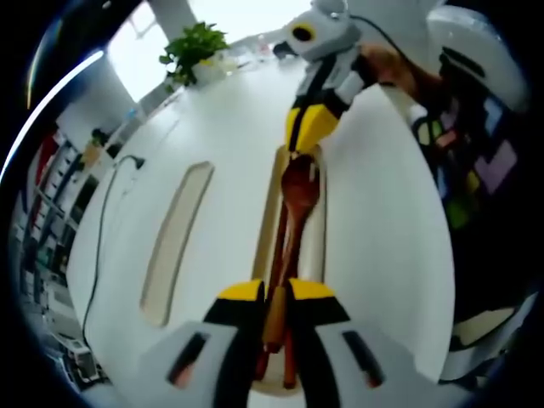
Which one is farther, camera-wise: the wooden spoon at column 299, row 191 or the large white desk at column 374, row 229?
the wooden spoon
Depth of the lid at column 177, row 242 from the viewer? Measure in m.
0.189 m
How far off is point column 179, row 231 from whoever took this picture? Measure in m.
0.197 m
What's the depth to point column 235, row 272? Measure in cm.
15.1 cm
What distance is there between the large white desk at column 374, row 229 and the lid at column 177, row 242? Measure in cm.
21.4 cm
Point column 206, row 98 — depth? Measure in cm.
49.9 cm
